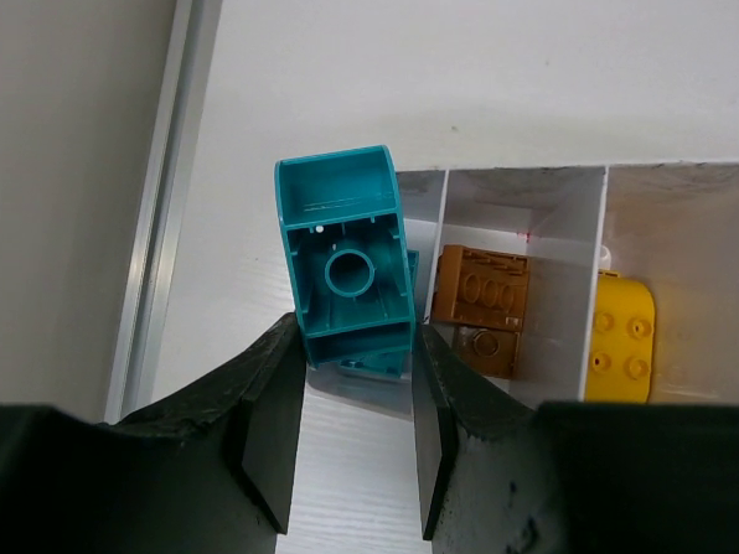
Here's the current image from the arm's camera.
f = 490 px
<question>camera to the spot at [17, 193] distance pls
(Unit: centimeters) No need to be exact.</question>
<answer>24 cm.</answer>
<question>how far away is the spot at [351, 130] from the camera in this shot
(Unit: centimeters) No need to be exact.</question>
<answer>Roughly 28 cm.</answer>
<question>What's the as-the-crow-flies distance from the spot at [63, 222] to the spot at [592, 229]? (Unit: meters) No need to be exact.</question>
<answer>~0.27 m</answer>
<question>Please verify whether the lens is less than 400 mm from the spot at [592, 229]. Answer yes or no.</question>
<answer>Yes.</answer>
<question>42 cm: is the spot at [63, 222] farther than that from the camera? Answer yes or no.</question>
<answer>No.</answer>
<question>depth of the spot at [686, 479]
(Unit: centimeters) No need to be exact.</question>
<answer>About 3 cm.</answer>
